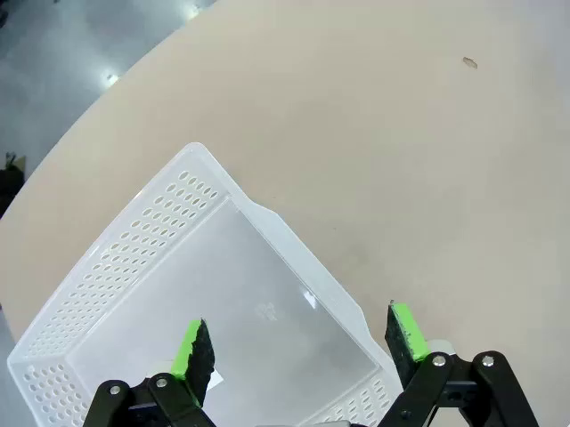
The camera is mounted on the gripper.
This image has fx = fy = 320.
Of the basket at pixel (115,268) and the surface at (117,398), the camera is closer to the surface at (117,398).
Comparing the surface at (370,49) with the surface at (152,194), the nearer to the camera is the surface at (152,194).
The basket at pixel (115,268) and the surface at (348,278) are 17.7 cm apart.
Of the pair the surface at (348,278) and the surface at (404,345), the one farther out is the surface at (348,278).
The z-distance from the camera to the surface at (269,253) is 24.5 cm.
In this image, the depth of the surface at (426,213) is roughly 22.8 cm.
